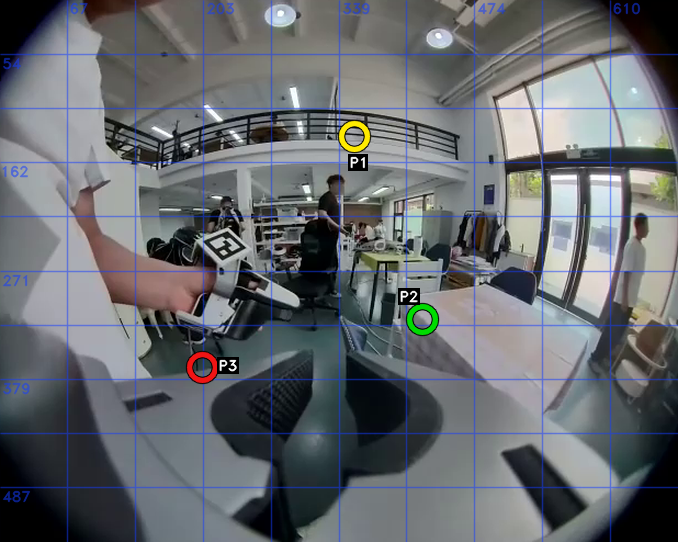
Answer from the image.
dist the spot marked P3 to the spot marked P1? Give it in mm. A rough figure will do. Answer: 4596
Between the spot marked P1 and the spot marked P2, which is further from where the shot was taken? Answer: spot marked P1
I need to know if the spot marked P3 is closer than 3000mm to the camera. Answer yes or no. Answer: yes
